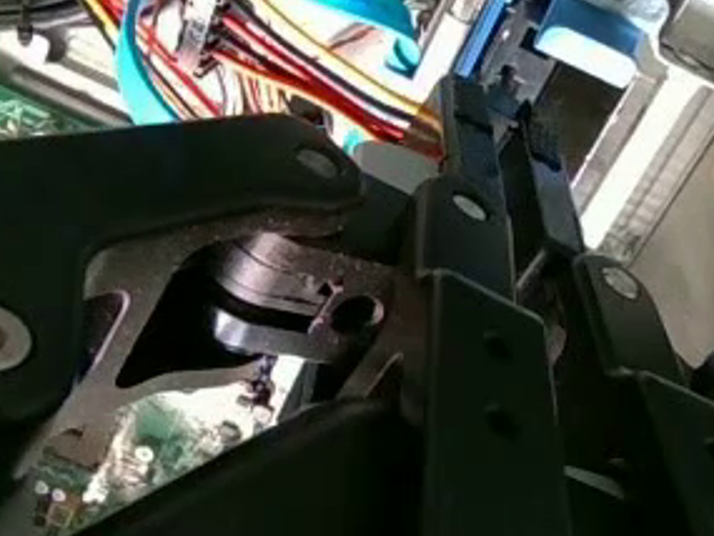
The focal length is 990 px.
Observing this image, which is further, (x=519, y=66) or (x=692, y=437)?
(x=519, y=66)

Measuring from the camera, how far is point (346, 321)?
11.5cm

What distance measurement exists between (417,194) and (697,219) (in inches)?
8.10

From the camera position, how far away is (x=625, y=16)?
0.156 meters

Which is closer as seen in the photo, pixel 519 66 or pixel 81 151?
pixel 81 151

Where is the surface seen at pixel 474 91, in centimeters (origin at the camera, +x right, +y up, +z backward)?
(1.9, 2.8, -15.7)

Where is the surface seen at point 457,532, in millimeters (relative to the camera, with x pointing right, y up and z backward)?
(7, -19, -71)

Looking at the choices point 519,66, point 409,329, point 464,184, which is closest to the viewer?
point 409,329

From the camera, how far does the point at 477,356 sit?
0.299 feet

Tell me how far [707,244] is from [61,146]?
23.1 centimetres

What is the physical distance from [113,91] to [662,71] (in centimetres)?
21.9

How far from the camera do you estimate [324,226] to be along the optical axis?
10.8cm

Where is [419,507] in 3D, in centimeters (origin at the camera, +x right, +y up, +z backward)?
(0.5, -1.8, -7.4)

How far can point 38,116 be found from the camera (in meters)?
0.334

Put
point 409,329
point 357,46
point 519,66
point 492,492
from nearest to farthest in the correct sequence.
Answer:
point 492,492 < point 409,329 < point 519,66 < point 357,46

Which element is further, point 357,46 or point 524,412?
point 357,46

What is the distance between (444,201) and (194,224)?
35 mm

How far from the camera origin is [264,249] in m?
0.106

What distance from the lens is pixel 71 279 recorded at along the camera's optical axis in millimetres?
79

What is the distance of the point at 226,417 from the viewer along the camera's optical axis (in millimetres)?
385

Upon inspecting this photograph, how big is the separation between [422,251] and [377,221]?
0.012 metres

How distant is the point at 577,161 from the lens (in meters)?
0.175

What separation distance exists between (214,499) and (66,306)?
0.018 metres
